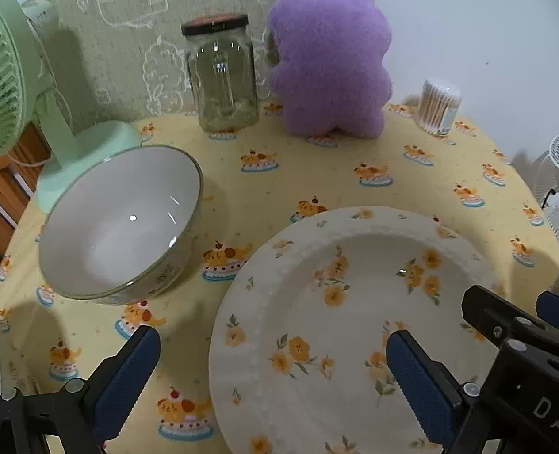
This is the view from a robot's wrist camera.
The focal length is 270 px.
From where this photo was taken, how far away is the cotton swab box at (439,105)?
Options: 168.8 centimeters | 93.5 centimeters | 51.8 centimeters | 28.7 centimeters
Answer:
28.7 centimeters
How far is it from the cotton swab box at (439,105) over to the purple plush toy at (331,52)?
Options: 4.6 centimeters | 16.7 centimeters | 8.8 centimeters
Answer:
16.7 centimeters
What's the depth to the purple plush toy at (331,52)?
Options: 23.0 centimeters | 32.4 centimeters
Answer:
23.0 centimeters
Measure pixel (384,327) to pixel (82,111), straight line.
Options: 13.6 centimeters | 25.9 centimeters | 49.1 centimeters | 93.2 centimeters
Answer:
49.1 centimeters
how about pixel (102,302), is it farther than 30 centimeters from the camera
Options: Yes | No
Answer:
No
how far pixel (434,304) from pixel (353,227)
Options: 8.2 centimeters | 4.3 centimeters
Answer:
8.2 centimeters
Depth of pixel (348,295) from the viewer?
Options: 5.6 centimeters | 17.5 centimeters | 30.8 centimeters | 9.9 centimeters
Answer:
17.5 centimeters
